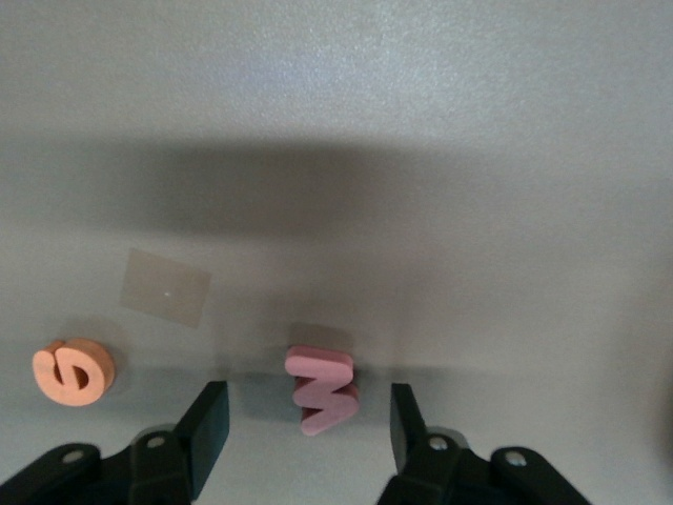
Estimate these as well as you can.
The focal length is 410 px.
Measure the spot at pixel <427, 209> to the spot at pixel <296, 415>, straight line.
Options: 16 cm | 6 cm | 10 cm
10 cm
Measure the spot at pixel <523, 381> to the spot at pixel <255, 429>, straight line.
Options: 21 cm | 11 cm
11 cm
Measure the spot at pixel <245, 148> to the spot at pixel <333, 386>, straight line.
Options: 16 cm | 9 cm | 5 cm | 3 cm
9 cm
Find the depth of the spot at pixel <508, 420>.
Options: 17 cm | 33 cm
17 cm
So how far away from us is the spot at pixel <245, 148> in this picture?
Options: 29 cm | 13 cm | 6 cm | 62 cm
13 cm
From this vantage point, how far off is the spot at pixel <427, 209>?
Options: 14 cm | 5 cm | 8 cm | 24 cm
14 cm
